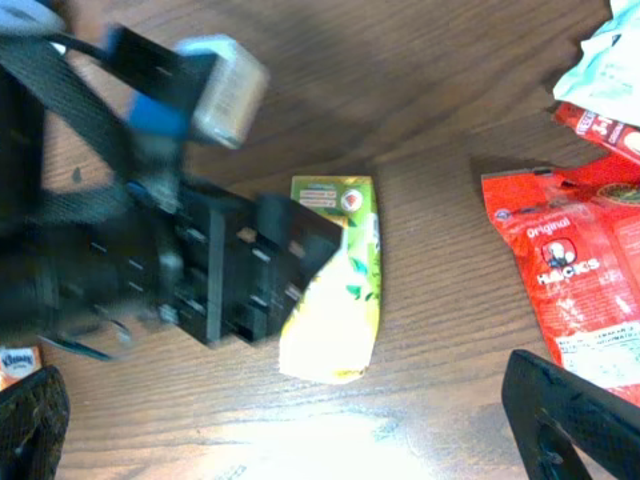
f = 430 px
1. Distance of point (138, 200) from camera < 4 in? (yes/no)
No
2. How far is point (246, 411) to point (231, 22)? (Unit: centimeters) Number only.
33.0
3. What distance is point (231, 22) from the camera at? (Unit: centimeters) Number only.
38.0
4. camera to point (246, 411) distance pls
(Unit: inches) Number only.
12.5
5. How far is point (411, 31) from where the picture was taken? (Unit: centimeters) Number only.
34.8
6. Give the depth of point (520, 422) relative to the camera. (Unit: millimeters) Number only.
95
